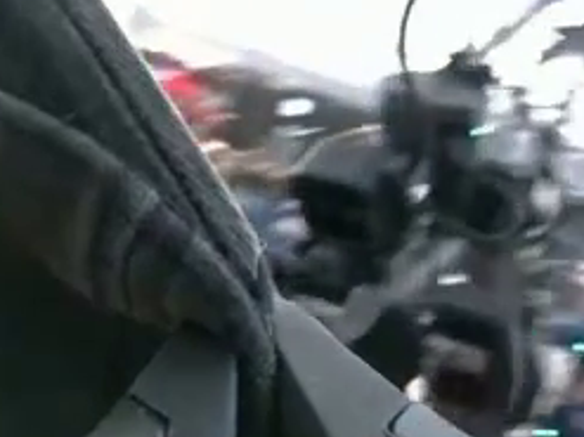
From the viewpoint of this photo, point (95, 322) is 11.6 cm away.
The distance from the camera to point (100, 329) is 11.6 cm.
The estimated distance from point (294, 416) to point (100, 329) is 4.7 cm.
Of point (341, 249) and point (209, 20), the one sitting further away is point (209, 20).
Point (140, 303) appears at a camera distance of 10.7 cm.
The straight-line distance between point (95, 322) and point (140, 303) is 1.4 cm.
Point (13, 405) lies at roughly 11.7 cm from the camera.
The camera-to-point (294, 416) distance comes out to 8.1 cm.
